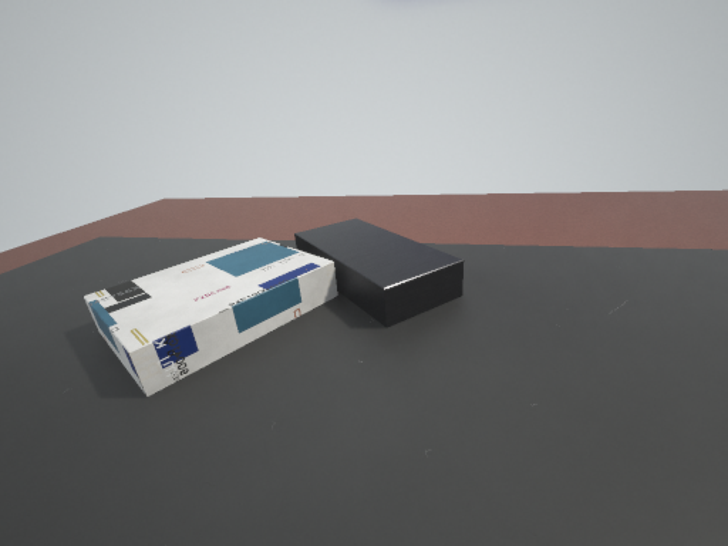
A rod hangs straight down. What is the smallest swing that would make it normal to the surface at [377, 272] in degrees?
0
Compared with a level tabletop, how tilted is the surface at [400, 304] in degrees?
90
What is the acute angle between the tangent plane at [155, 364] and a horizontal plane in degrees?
90
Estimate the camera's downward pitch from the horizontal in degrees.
25
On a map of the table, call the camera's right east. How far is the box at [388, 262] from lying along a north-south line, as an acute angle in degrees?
30
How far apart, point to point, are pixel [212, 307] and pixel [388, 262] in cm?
17
